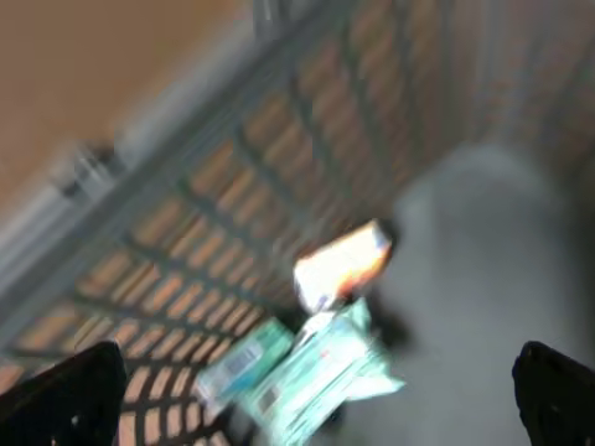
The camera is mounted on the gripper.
Relative to the camera, point 378,373 is deeper than point 263,206 by 2.2 inches.
Relative to the camera, point 515,93 is deeper than point 39,292 by 4.9 inches.
Relative to the camera, the green packet at 312,364 is deeper than point 239,177 by 3.6 inches.
From the viewpoint of this photo, the orange-and-white packet at 343,265 is 12.4 inches away.
